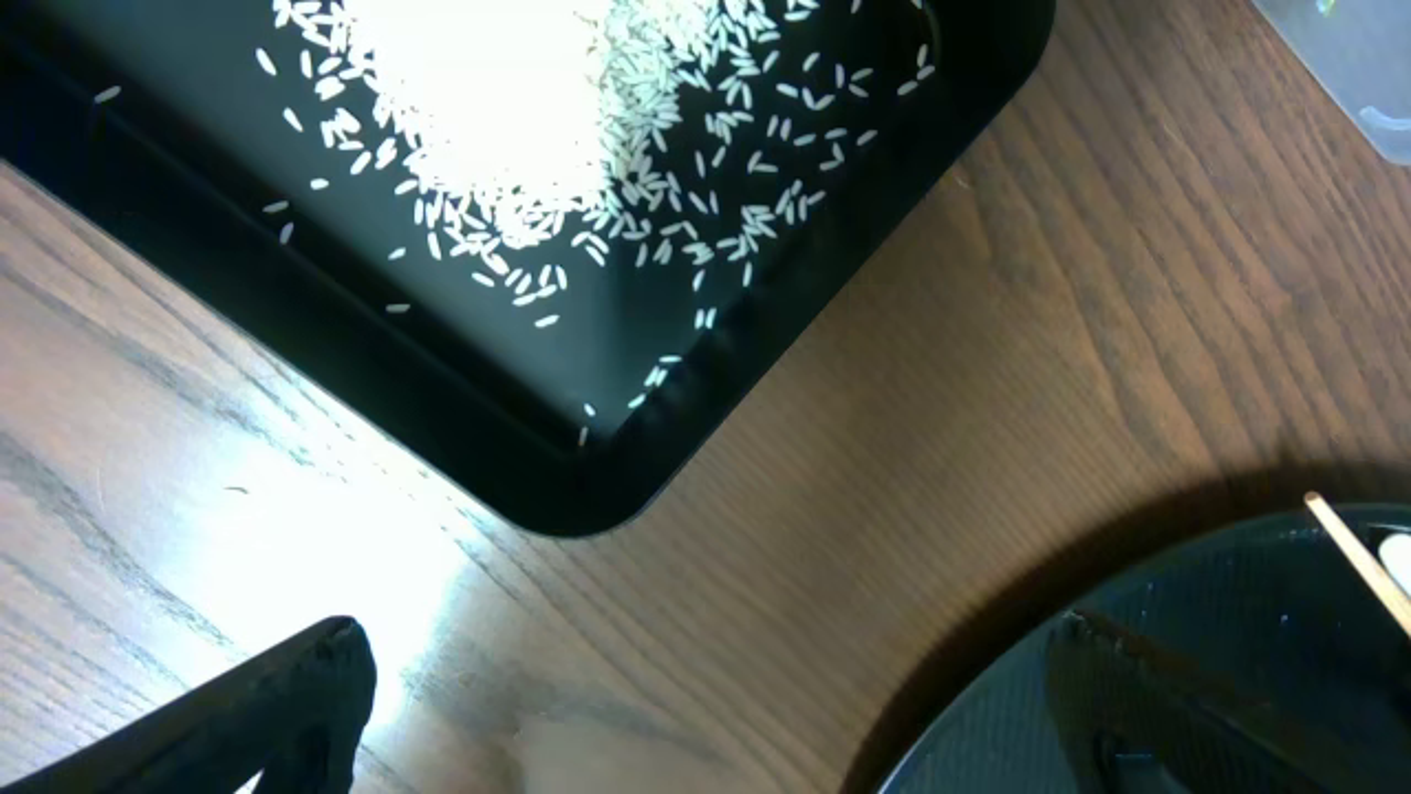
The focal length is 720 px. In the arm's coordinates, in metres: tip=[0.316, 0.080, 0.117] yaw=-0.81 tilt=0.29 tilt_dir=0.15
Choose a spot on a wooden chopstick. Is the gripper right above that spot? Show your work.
Wooden chopstick: pixel (1370, 570)
Going straight down, the gripper lands at: (642, 435)
Error right in the image ≈ 0.264 m
Error up in the image ≈ -0.062 m
Image right, in the arm's axes = (cos(yaw), sin(yaw)) = (cos(-0.81), sin(-0.81)) = (0.689, -0.724)
Image up, in the arm's axes = (-sin(yaw), cos(yaw)) = (0.724, 0.689)
Move = error right · image right + error up · image up = 0.264 · (0.689, -0.724) + (-0.062) · (0.724, 0.689) = (0.137, -0.234) m
New position = tip + move = (0.316, 0.080) + (0.137, -0.234) = (0.453, -0.154) m
Distance to move = √(0.137² + (-0.234)²) = 0.271 m
Lined up (within 0.02 m)? 0.271 ≥ 0.02, so no
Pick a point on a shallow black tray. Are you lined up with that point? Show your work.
Shallow black tray: pixel (124, 157)
Going straight down, the gripper lands at: (642, 435)
Error right in the image ≈ -0.124 m
Error up in the image ≈ 0.071 m
Image right, in the arm's axes = (cos(yaw), sin(yaw)) = (cos(-0.81), sin(-0.81)) = (0.689, -0.724)
Image up, in the arm's axes = (-sin(yaw), cos(yaw)) = (0.724, 0.689)
Move = error right · image right + error up · image up = -0.124 · (0.689, -0.724) + 0.071 · (0.724, 0.689) = (-0.034, 0.139) m
New position = tip + move = (0.316, 0.080) + (-0.034, 0.139) = (0.282, 0.219) m
Distance to move = √((-0.034)² + 0.139²) = 0.143 m
Lined up (within 0.02 m)? 0.143 ≥ 0.02, so no
